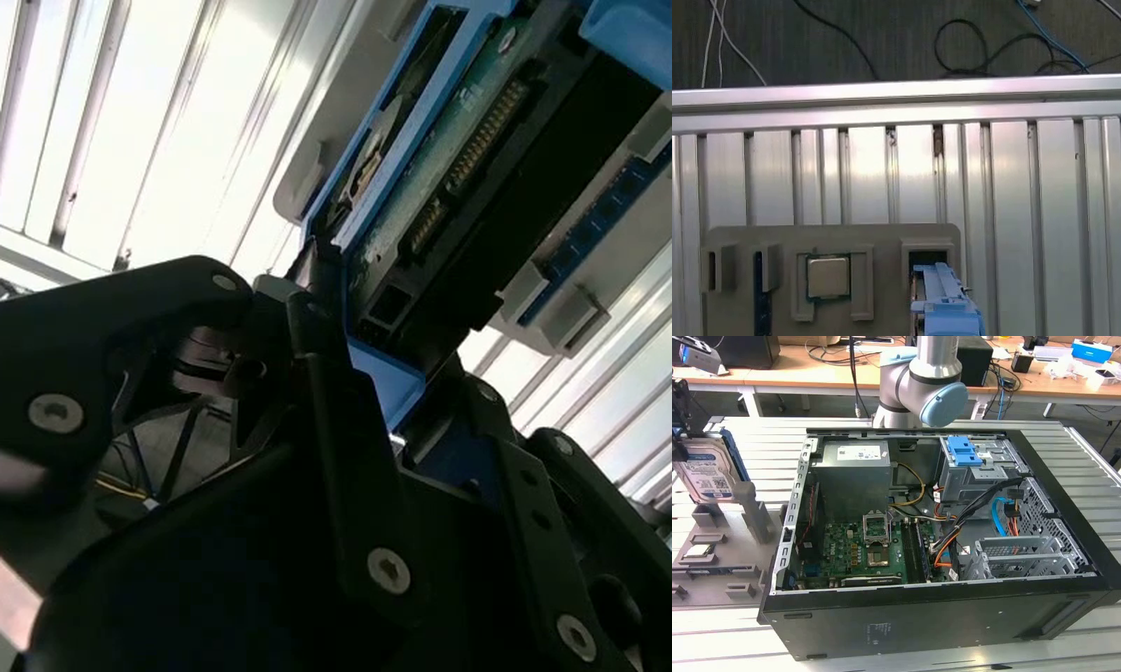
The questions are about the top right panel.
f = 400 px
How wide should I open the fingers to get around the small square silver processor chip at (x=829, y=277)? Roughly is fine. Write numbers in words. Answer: thirty-three millimetres
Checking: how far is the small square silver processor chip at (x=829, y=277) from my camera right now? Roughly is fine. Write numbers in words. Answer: three hundred fourteen millimetres
